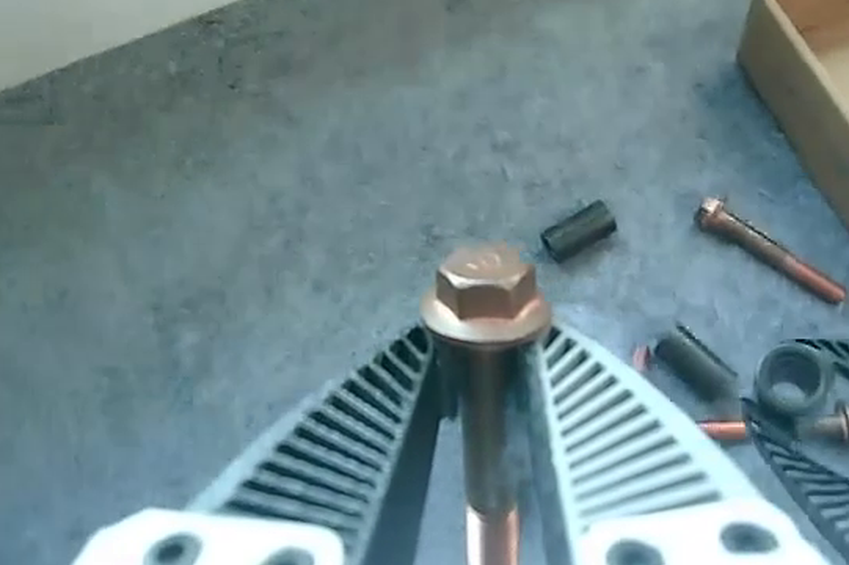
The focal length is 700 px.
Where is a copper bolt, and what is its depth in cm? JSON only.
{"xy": [716, 220], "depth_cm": 33.7}
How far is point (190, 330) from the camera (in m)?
0.36
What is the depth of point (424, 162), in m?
0.39
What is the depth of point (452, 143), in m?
0.39
